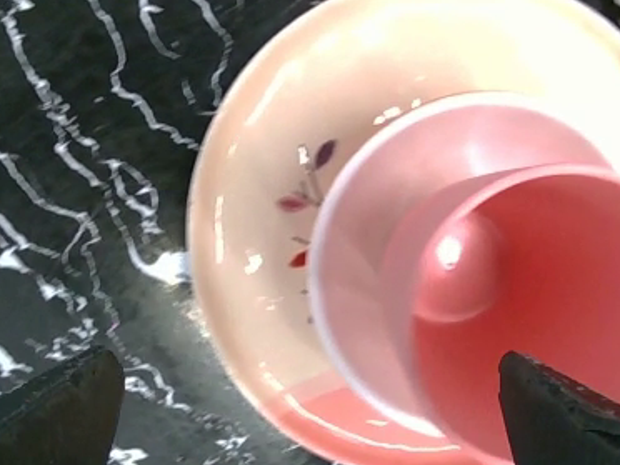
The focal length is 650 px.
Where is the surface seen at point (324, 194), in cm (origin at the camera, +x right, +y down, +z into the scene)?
(0.6, -1.5, 26.6)

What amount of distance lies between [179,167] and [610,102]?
178 mm

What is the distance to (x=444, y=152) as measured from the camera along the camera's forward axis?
0.693 feet

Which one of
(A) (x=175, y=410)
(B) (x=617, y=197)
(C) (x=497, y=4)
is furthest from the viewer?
(A) (x=175, y=410)

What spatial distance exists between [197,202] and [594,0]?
0.597 feet

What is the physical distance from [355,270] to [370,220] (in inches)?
0.67

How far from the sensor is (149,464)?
11.13 inches

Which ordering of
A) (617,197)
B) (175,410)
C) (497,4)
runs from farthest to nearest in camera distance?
(175,410)
(497,4)
(617,197)

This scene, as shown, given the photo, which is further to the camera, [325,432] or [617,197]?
[325,432]

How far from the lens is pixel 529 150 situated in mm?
214

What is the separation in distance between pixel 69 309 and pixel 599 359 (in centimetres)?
20.6

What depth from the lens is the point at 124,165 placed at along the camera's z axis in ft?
0.878

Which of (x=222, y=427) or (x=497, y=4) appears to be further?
(x=222, y=427)

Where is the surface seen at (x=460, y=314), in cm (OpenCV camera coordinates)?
(6.2, 3.4, 26.7)

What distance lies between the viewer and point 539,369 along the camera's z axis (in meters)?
0.126

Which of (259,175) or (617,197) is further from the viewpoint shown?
(259,175)

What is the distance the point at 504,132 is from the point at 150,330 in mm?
164

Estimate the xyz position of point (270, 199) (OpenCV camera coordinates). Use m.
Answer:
(-0.016, -0.013, 0.265)

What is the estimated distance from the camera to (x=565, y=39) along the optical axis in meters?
0.259

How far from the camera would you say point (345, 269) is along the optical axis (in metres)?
0.213

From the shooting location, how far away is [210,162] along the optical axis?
0.256 metres

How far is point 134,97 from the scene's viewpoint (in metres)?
0.265
